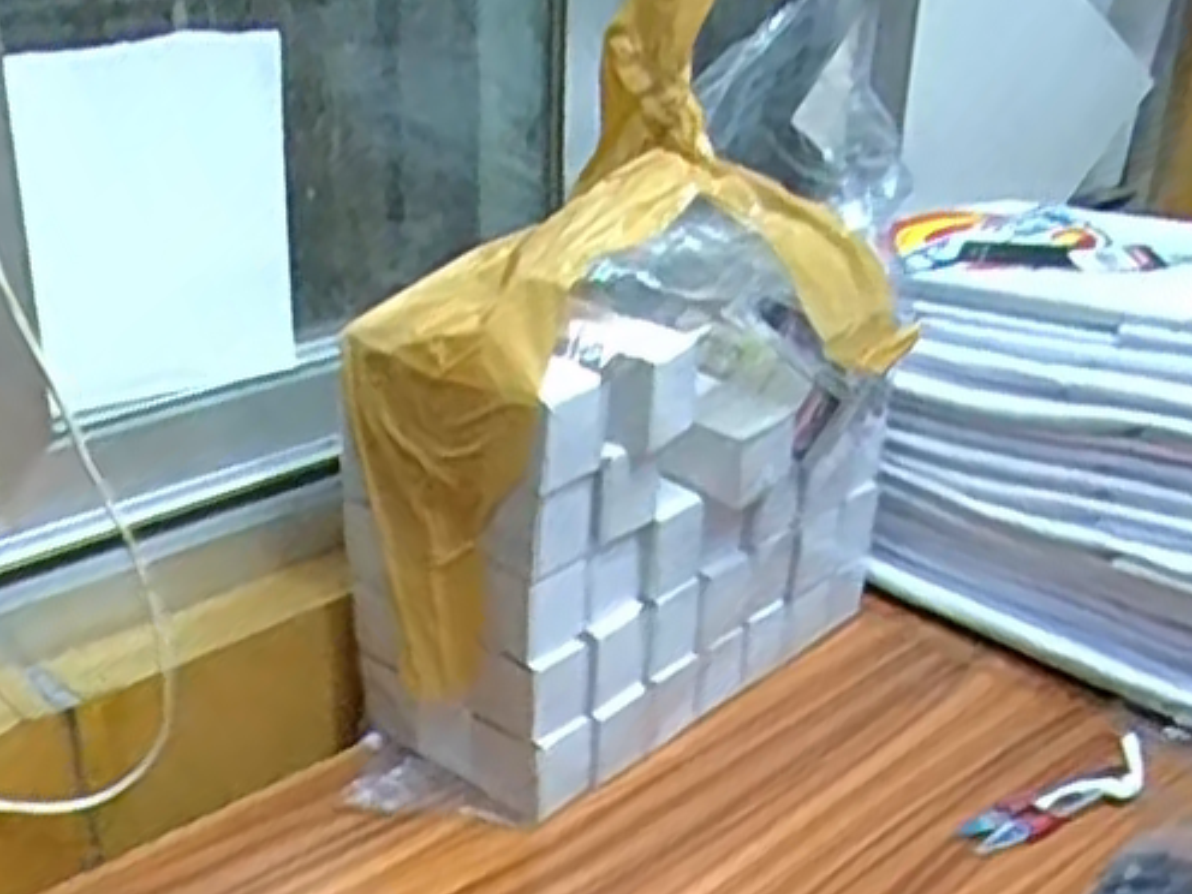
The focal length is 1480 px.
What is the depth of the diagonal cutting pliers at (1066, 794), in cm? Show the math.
Opposite edges: (963, 840), (1142, 742)
True size across the line of sight ~ 9.9 cm
Apparent size = sqrt((1142 - 963)**2 + (840 - 742)**2) = 204 px
Distance = focal length * true size / apparent size = 1480 * 9.9 / 204 = 71.8 cm
